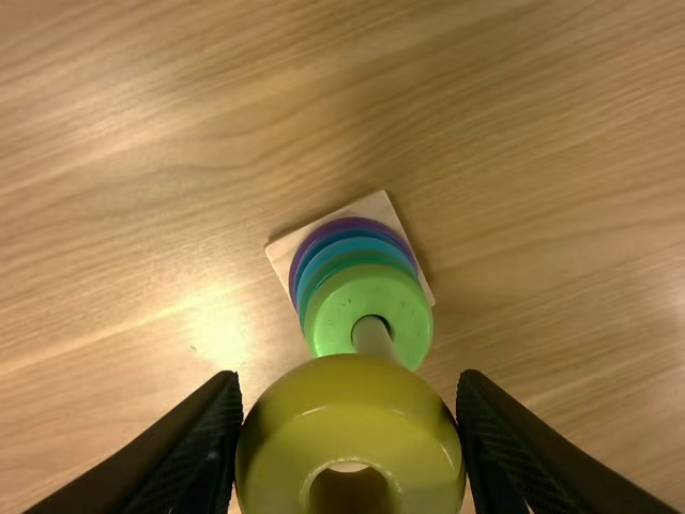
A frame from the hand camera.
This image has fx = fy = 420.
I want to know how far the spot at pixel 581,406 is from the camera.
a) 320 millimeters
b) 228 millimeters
a)
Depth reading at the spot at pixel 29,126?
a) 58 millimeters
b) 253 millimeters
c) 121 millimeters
b)
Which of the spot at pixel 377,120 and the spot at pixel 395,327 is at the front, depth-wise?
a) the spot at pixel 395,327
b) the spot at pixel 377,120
a)
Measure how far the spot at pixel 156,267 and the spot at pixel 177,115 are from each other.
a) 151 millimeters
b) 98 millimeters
b)
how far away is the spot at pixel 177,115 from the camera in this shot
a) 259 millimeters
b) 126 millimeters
a)
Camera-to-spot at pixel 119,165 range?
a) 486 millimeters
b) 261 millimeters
b)
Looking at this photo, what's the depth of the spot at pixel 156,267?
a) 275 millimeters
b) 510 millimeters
a)
